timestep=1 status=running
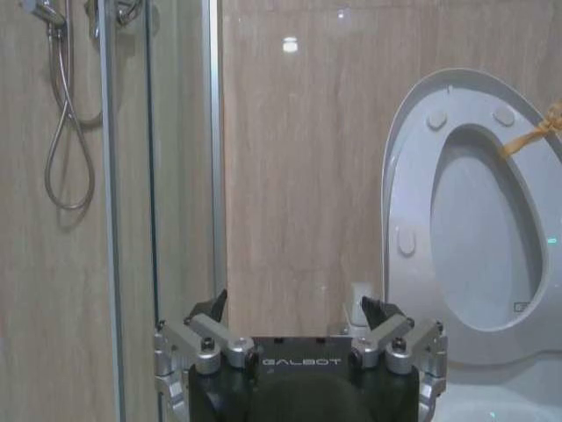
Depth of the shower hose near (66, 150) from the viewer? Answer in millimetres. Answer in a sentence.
The range from the camera to the shower hose near (66, 150) is 909 mm.
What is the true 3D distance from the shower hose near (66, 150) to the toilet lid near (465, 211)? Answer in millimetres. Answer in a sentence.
The 3D distance between the shower hose near (66, 150) and the toilet lid near (465, 211) comes to 1133 mm.
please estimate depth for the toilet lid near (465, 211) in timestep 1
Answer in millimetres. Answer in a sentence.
Measured from the camera, the toilet lid near (465, 211) in timestep 1 is 593 mm away.
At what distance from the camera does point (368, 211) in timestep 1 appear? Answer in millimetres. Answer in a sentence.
Measured from the camera, point (368, 211) in timestep 1 is 849 mm away.
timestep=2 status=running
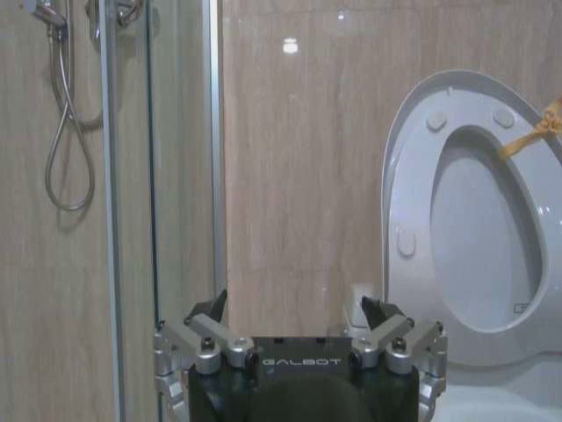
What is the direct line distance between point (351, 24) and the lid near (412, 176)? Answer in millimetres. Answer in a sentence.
The Euclidean distance from point (351, 24) to the lid near (412, 176) measures 477 mm.
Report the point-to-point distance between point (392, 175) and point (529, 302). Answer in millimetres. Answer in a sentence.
The Euclidean distance from point (392, 175) to point (529, 302) measures 316 mm.
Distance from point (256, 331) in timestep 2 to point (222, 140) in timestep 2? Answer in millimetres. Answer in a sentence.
Point (222, 140) in timestep 2 and point (256, 331) in timestep 2 are 442 mm apart.
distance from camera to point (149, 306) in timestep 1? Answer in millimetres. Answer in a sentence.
Point (149, 306) in timestep 1 has a depth from the camera of 483 mm.
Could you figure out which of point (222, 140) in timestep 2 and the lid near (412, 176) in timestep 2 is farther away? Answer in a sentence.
Of the pair point (222, 140) in timestep 2 and the lid near (412, 176) in timestep 2, the one farther out is point (222, 140) in timestep 2.
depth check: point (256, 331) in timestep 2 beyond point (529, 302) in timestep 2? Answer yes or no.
Yes
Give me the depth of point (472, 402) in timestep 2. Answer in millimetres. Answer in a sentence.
The distance between the lens and point (472, 402) in timestep 2 is 497 mm.
